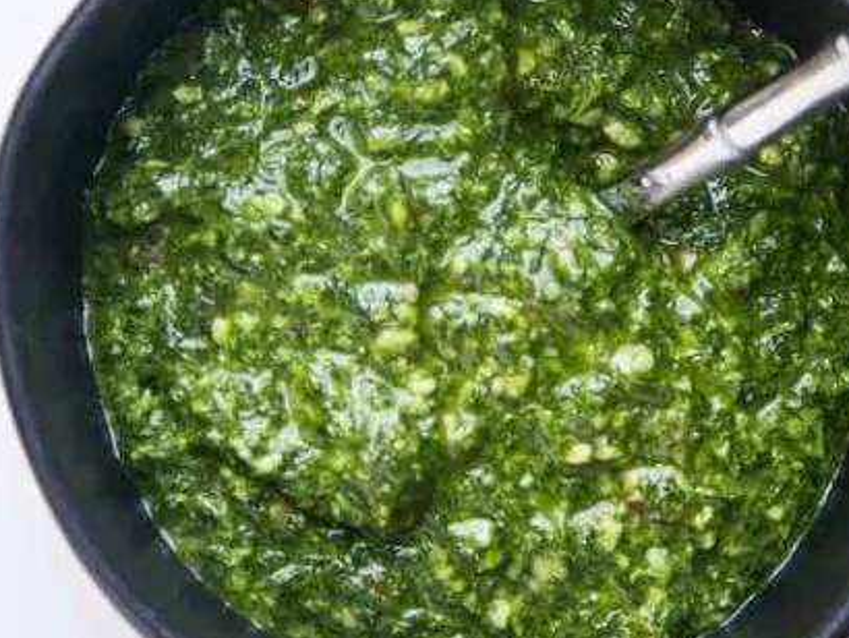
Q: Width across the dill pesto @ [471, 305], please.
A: 11.2 cm
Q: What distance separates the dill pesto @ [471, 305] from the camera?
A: 51.2 cm
